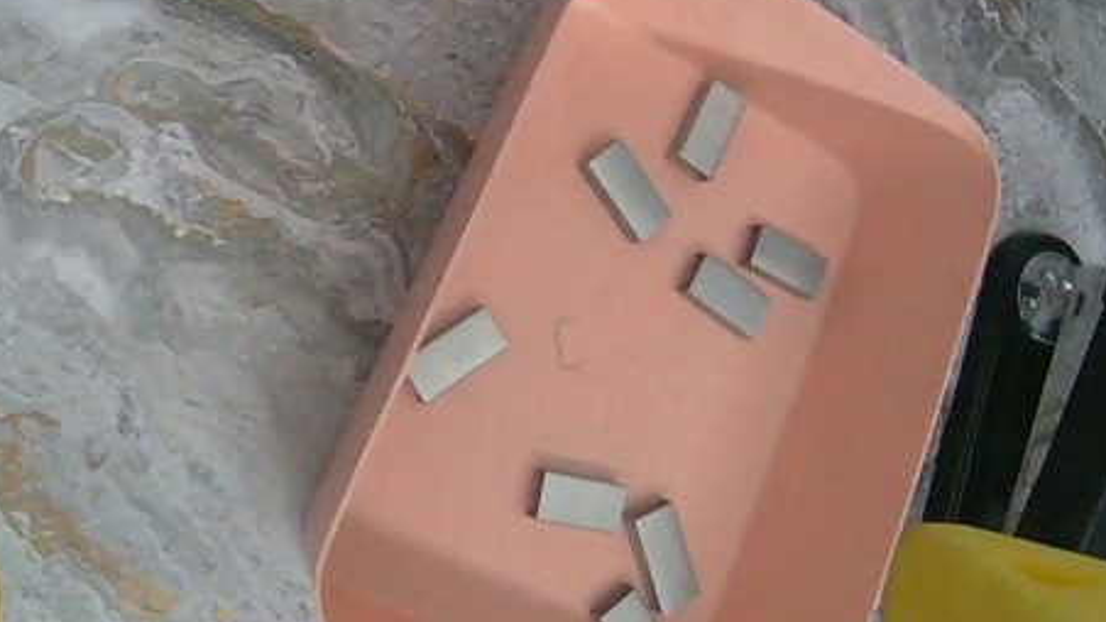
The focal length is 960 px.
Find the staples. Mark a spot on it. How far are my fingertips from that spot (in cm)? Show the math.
Where the fingertips would meet: at (439, 581), depth: about 9.3 cm
Staples: at (627, 189), depth: about 25.5 cm
Ahead = object depth - fingertip depth = 25.5 - 9.3 = 16.2 cm
Right of the fingertips: about 5.2 cm
Down from the fingertips: about -4.3 cm
Distance = sqrt(ahead^2 + right^2 + down^2) = sqrt(16.2^2 + 5.2^2 + (-4.3)^2) = 17.5 cm
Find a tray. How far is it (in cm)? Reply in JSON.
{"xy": [855, 439], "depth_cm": 25.0}
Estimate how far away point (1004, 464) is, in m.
0.28
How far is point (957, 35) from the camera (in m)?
0.31
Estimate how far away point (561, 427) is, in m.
0.25
